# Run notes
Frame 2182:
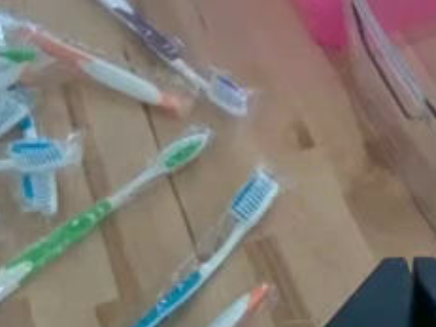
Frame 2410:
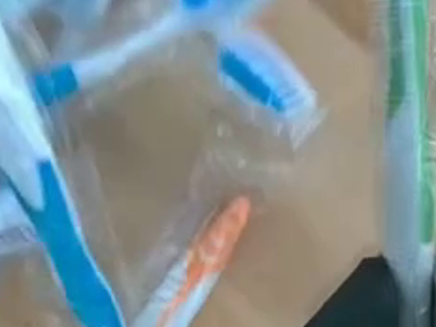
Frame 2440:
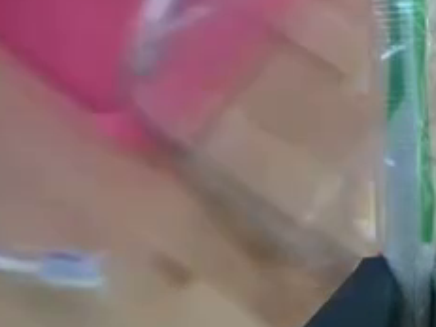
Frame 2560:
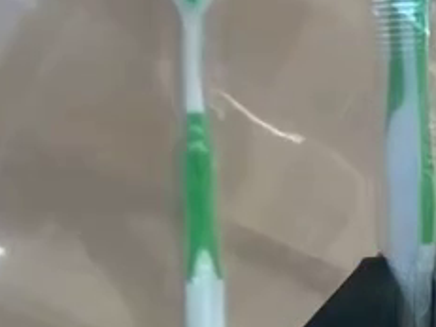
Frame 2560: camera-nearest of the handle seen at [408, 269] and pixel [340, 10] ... handle seen at [408, 269]
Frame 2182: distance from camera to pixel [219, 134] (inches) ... 15.1
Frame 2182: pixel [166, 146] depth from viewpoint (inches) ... 15.2
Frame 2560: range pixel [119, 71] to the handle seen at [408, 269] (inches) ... 6.1
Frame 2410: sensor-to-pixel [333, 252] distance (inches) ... 7.2
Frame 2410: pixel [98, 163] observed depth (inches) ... 7.6
